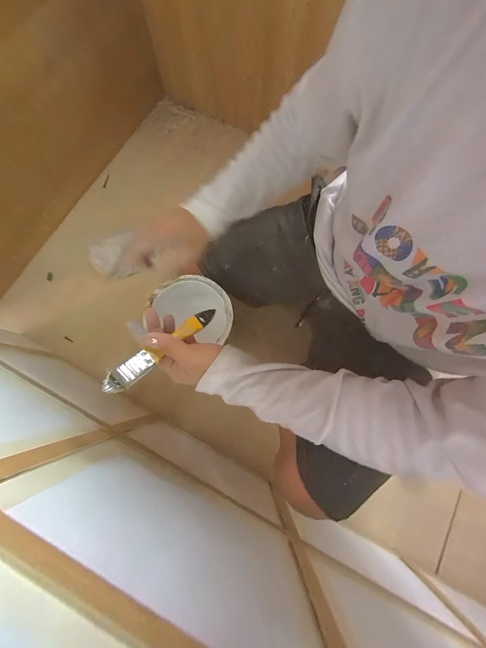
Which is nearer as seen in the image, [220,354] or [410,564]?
[220,354]

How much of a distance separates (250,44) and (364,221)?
2.139 feet

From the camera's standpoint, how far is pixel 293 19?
0.601m

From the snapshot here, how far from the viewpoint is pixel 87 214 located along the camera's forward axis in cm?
70.3

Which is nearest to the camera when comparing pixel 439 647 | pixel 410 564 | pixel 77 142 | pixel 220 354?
pixel 220 354

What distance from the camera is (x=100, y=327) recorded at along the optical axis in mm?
694

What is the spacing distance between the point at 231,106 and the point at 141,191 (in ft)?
1.196

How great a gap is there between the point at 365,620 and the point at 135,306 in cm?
72.3

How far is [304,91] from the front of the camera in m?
0.315

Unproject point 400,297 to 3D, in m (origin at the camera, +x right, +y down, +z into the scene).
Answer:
(0.179, -0.030, 0.291)

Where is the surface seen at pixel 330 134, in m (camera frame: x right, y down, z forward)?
(0.110, -0.241, 0.325)

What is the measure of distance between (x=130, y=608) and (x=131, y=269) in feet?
2.135

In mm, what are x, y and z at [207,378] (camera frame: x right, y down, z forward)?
(-35, 54, 254)

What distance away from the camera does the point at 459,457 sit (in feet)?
0.750

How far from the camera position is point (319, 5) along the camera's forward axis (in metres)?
0.594

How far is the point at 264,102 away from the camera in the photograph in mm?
765

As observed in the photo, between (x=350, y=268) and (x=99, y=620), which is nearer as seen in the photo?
(x=99, y=620)

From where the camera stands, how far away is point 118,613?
0.486 feet

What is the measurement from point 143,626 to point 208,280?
1.387 ft

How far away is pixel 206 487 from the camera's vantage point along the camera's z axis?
377mm

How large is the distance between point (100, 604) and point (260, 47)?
3.186ft

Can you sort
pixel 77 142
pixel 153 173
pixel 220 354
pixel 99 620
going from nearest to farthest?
pixel 99 620, pixel 220 354, pixel 77 142, pixel 153 173

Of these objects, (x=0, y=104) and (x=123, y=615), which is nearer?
(x=123, y=615)
